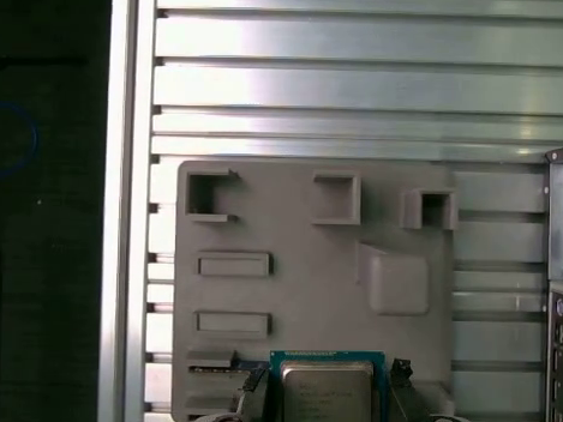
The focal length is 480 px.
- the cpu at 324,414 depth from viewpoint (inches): 5.9
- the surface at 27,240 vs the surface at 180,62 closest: surface at 180,62
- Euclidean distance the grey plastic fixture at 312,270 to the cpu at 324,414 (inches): 8.8
